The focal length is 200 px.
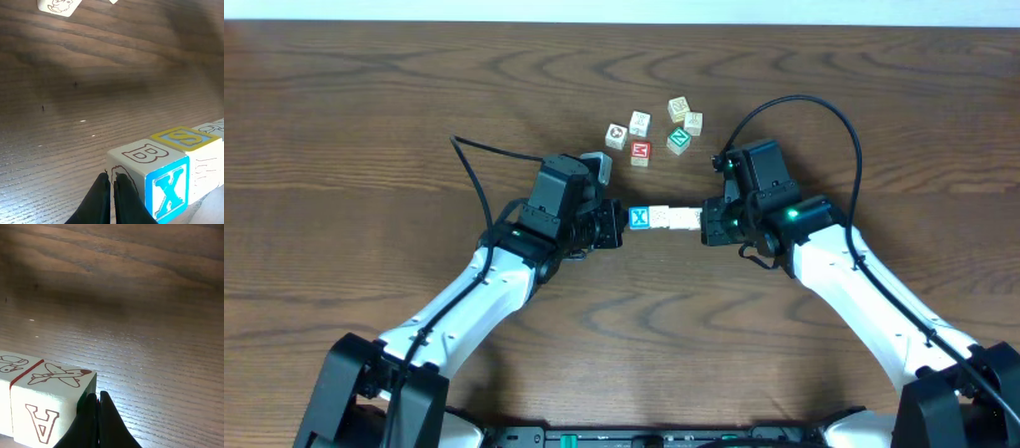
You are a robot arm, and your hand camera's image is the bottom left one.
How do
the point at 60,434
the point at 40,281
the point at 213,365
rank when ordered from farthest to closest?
the point at 40,281 > the point at 213,365 > the point at 60,434

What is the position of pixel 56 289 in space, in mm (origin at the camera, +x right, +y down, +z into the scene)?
(-55, -46, 196)

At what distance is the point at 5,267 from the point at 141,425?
0.683 feet

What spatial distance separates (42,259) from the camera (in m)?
0.20

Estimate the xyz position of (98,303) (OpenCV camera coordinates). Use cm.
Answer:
(-1.3, -3.1, 19.0)

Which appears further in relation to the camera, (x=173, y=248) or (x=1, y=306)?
(x=1, y=306)

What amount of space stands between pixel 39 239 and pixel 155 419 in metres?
0.21

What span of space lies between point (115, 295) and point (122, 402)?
0.10 meters

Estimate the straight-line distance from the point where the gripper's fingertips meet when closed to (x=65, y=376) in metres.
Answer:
0.02

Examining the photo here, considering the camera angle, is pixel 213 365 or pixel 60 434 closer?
pixel 60 434

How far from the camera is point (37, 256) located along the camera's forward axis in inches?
7.79

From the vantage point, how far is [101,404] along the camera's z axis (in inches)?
3.06

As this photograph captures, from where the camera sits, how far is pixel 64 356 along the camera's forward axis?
19.6cm

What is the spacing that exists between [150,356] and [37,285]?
13.1 cm

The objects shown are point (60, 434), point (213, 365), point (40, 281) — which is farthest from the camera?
point (40, 281)

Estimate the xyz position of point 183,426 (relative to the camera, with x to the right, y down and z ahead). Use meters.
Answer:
(0.062, 0.079, 0.182)

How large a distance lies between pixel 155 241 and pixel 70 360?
13.4cm

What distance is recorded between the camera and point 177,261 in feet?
0.59

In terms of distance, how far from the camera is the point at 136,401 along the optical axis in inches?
7.36

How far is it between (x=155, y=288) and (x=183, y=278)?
0.02 metres

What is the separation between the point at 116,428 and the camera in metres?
0.06

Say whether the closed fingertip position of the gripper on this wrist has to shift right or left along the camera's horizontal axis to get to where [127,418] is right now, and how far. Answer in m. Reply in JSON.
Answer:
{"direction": "right", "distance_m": 0.024}

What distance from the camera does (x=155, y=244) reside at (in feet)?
0.60

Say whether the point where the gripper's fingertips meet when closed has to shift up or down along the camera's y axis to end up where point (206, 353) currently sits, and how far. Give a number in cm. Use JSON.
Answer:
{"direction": "up", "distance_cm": 2.0}

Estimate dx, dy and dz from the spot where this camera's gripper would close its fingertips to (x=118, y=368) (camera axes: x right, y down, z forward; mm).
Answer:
(15, -4, 94)

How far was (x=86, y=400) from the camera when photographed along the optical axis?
0.269ft
